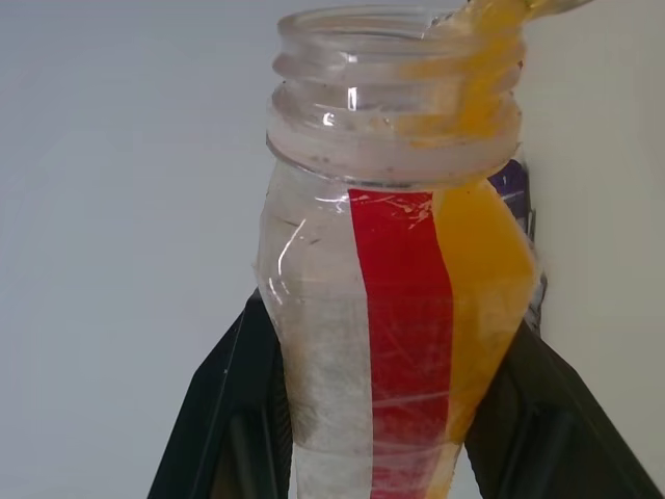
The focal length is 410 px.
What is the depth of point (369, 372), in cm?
6.3
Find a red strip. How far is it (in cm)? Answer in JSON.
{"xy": [411, 441], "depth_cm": 6.9}
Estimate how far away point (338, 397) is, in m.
0.066
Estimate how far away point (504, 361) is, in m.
0.063
